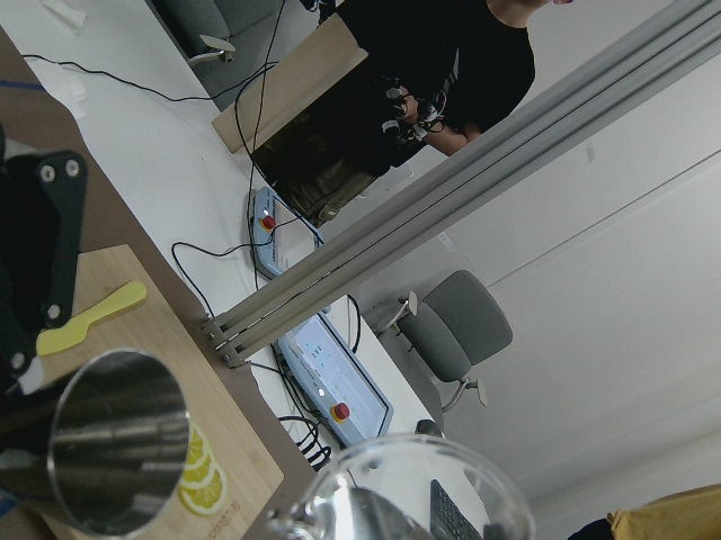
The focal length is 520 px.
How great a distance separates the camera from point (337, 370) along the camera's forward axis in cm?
104.3

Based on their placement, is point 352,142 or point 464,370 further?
point 464,370

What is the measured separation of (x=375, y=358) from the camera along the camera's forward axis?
1291 mm

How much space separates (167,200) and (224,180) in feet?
0.78

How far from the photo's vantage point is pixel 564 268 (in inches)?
94.46

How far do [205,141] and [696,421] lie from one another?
218.6cm

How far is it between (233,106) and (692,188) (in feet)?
6.40

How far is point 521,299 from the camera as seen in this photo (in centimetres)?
248.5

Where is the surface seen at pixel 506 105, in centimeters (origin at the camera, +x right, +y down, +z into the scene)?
(42.9, -48.5, 154.5)

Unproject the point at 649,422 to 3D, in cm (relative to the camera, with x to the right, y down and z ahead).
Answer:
(136.7, 73.4, 247.0)

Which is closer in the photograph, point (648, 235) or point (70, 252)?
point (70, 252)

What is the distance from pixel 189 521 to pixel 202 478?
0.04 metres

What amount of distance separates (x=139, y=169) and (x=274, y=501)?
2.028 ft

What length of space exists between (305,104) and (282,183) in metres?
0.43

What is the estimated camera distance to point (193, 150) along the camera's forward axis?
1.11 meters

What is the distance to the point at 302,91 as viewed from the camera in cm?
118.9

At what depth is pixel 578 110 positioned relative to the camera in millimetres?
496

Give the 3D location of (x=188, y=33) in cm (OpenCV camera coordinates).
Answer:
(-71.7, -97.6, 215.6)

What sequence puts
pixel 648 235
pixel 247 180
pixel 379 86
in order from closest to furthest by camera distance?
pixel 247 180 → pixel 379 86 → pixel 648 235

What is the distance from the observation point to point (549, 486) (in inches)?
94.46

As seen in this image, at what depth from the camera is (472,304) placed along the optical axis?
236.5 centimetres

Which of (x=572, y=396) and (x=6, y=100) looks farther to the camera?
(x=572, y=396)

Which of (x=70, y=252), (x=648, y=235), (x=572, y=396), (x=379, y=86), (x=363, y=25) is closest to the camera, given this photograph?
(x=70, y=252)
